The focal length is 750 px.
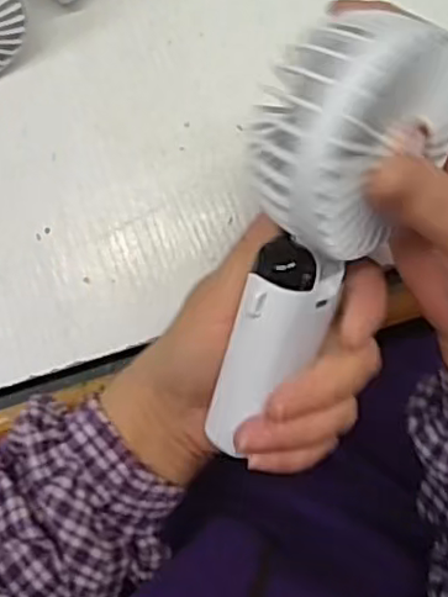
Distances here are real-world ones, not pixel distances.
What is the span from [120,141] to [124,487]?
6.97 inches

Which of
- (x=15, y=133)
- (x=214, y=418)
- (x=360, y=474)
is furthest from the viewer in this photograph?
(x=360, y=474)

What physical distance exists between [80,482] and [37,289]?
10.8 centimetres

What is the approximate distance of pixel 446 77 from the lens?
0.262m

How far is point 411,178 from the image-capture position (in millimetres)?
245

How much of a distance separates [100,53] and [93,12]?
0.079ft

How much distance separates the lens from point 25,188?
0.394 meters

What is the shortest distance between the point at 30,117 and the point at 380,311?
8.47 inches

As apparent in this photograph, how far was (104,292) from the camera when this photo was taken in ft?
1.297

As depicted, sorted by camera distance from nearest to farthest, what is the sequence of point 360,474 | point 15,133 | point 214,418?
1. point 214,418
2. point 15,133
3. point 360,474

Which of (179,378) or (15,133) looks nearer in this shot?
(179,378)

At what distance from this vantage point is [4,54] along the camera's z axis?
37.8 centimetres

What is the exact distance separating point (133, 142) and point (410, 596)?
11.40 inches

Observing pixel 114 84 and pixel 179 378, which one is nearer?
pixel 179 378

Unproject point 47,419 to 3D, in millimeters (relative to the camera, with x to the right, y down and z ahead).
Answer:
(-84, 57, 358)

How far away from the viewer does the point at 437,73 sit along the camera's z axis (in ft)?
0.841

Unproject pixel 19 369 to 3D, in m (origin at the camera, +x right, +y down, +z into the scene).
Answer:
(-0.109, 0.037, 0.394)

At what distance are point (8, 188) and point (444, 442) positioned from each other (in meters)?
0.251

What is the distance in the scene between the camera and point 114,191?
0.395 m

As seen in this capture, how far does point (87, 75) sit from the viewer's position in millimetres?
396

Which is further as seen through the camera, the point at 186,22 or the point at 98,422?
the point at 186,22

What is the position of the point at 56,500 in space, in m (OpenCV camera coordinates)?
(-0.073, 0.086, 0.330)

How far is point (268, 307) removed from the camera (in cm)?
29.1
